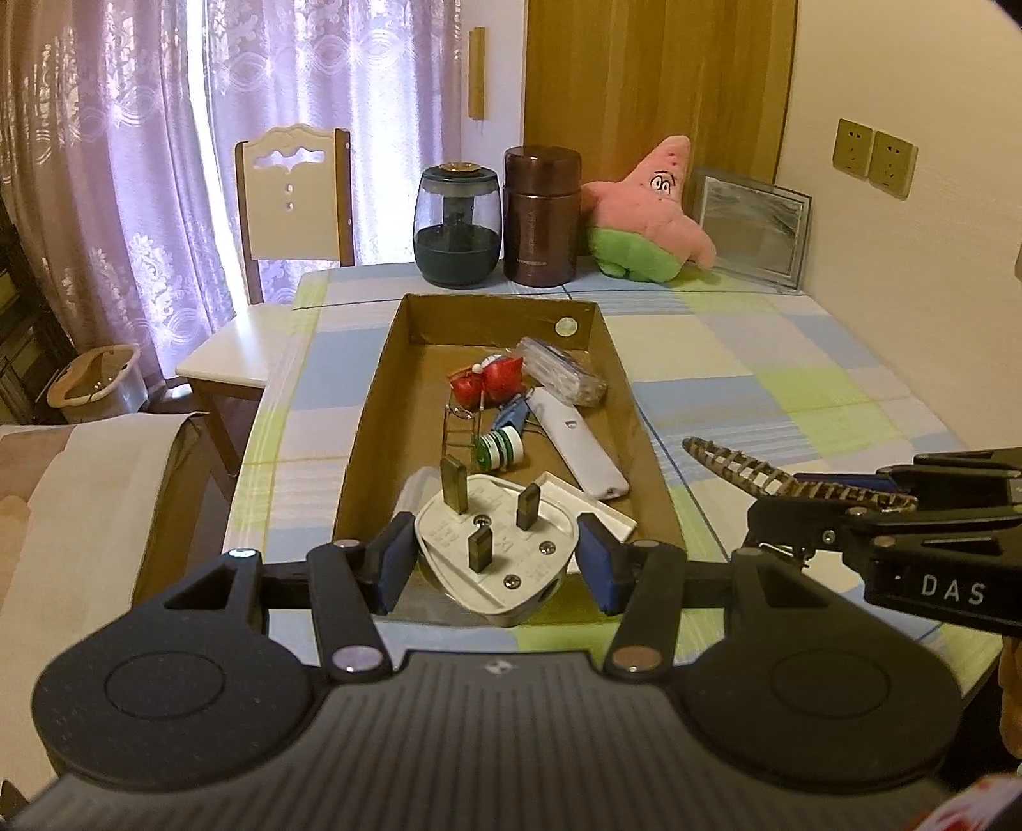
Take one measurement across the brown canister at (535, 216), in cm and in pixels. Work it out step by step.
Real span ≈ 10.5 cm
Edges: (504, 216), (579, 216)
Apparent span = 579 - 504 = 75 px
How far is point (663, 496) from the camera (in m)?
0.303
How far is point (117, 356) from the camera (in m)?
1.413
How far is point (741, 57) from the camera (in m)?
0.568
